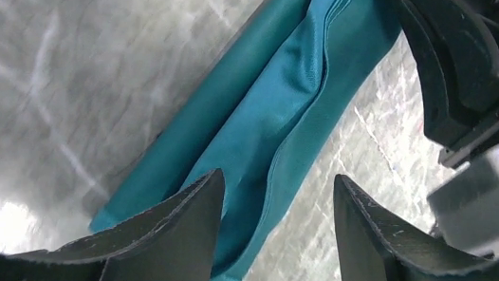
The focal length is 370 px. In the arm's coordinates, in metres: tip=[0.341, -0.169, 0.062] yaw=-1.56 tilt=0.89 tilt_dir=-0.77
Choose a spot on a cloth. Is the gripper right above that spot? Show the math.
Cloth: pixel (259, 121)
Spot straight below the gripper: (239, 162)
Offset right in the image ≈ 0.011 m
Offset up in the image ≈ 0.018 m
Image right, in the arm's axes = (cos(yaw), sin(yaw)) = (cos(-1.56), sin(-1.56)) = (0.011, -1.000)
Image up, in the arm's axes = (-sin(yaw), cos(yaw)) = (1.000, 0.011)
Move = offset right × image right + offset up × image up = 0.011 × (0.011, -1.000) + 0.018 × (1.000, 0.011) = (0.018, -0.011) m
Target = tip + move = (0.341, -0.169) + (0.018, -0.011) = (0.359, -0.180) m
Distance to move = √(0.018² + (-0.011)²) = 0.021 m
Lined up (within 0.02 m)? 0.021 ≥ 0.02, so no
